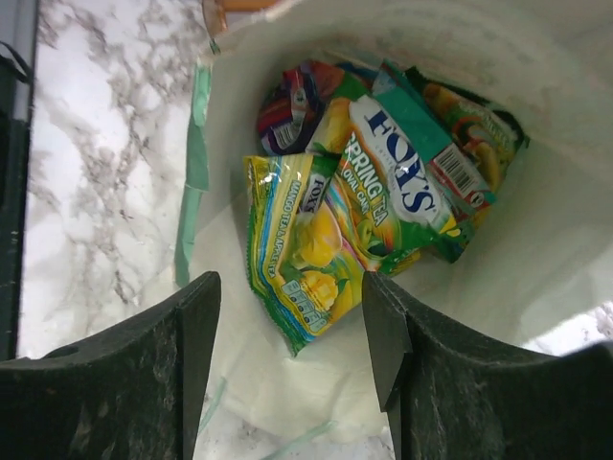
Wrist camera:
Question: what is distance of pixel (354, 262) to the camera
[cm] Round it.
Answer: roughly 24 centimeters

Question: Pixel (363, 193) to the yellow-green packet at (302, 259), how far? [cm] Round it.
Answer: roughly 6 centimeters

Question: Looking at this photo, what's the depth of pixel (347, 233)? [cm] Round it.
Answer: roughly 23 centimeters

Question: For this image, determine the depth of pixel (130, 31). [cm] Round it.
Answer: roughly 47 centimeters

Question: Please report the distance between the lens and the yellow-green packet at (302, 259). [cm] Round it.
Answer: roughly 23 centimeters

